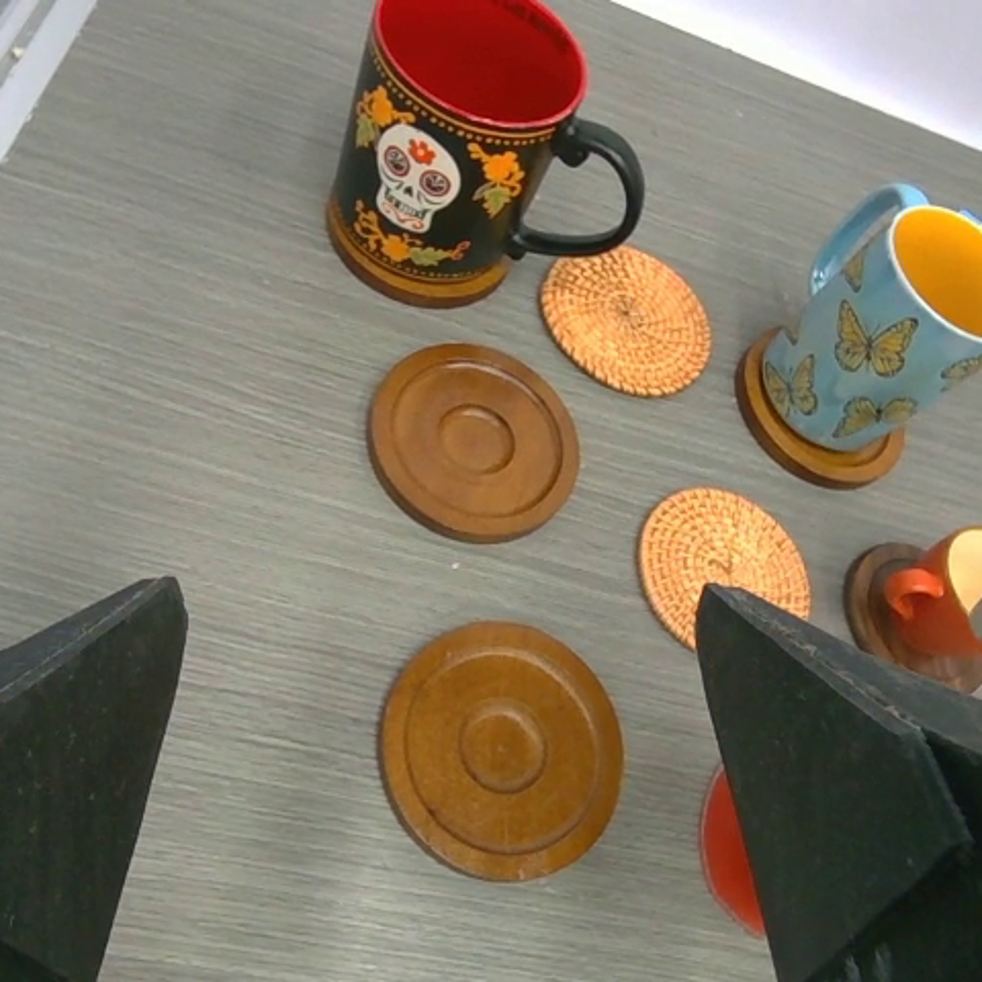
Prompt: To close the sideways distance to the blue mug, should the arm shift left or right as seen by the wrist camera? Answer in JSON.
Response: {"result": "right"}

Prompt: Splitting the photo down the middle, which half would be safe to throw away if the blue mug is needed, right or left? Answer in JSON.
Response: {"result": "left"}

